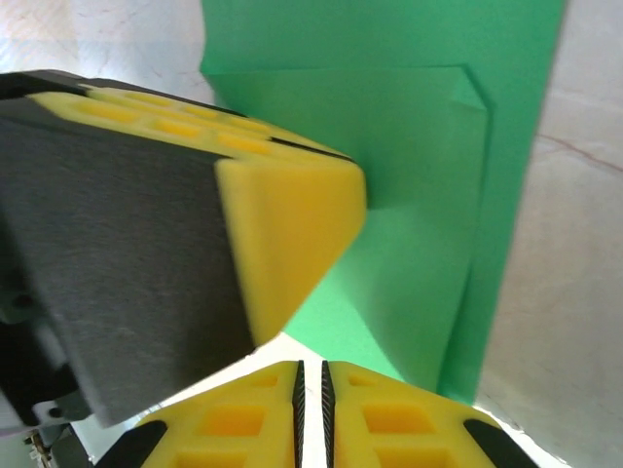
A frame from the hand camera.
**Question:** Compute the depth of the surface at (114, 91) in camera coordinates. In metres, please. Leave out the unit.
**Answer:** 0.087

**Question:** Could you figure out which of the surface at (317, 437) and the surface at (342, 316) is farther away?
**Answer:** surface at (317, 437)

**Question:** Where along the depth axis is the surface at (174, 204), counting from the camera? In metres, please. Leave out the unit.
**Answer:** 0.057

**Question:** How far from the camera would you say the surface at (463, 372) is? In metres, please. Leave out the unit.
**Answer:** 0.089

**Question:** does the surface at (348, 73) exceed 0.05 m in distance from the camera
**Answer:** yep

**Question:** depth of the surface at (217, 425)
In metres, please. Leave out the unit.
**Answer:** 0.069

